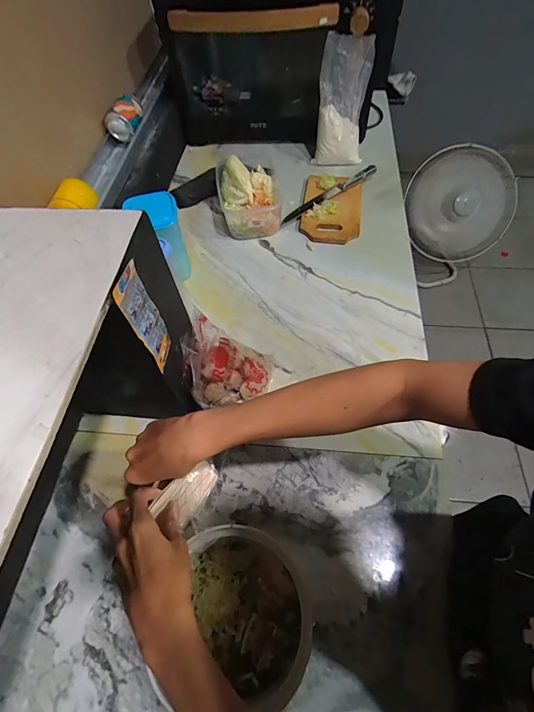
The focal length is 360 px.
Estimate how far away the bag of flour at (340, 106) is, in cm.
82.2
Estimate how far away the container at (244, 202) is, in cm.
80.0
